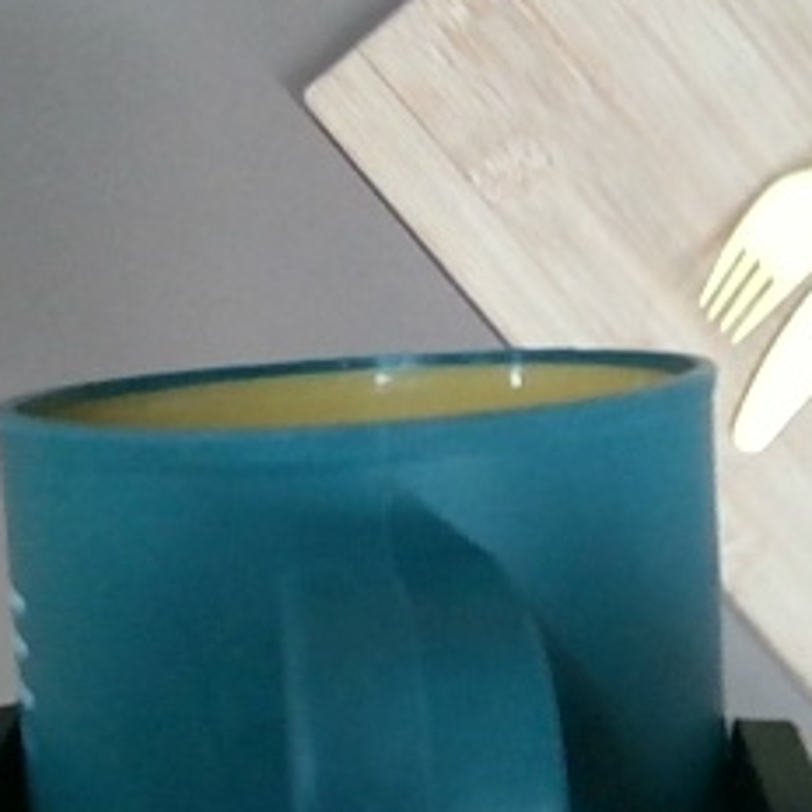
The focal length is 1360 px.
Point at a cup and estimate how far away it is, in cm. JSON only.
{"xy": [372, 729], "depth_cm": 10.0}
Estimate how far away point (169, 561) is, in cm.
11.5
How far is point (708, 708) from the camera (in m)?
0.14
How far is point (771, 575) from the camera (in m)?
0.41
